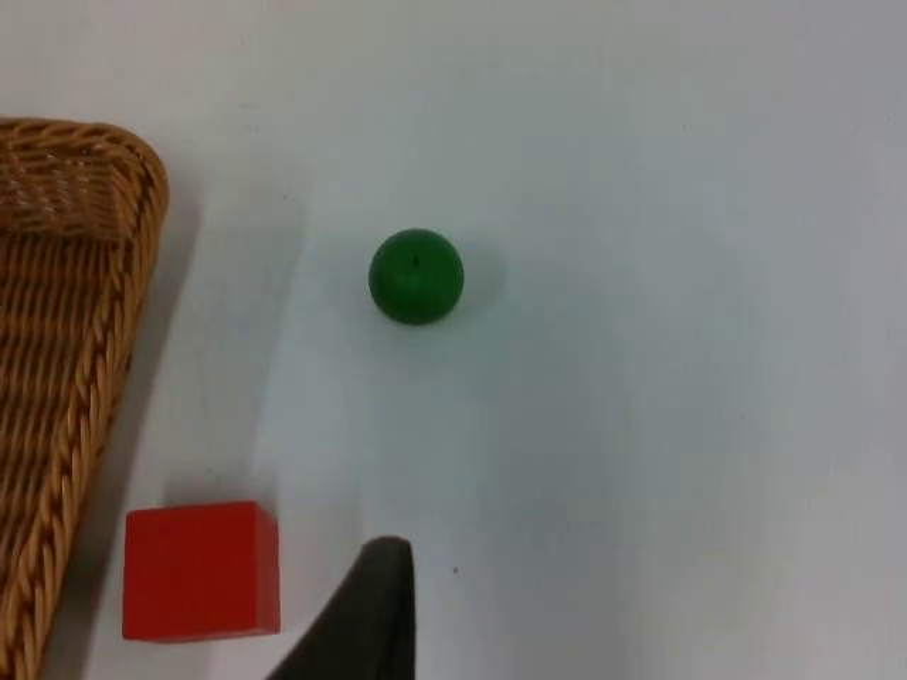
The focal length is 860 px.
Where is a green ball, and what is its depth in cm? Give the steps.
Pixel: (417, 268)
Edge pixels: (369, 276), (464, 276)
Size in the image = 464 - 369 = 95 px
Actual size: about 4.4 cm
Distance = focal length * actual size / size in the image = 860 * 4.4 / 95 = 39.8 cm
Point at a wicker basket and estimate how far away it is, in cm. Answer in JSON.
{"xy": [82, 187], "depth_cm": 39.4}
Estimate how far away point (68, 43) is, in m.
0.47
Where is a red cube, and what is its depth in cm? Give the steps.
Pixel: (203, 577)
Edge pixels: (125, 571), (278, 571)
Size in the image = 278 - 125 = 153 px
Actual size: about 6.0 cm
Distance = focal length * actual size / size in the image = 860 * 6.0 / 153 = 33.7 cm
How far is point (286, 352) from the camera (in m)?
0.41
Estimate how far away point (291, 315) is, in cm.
41.8
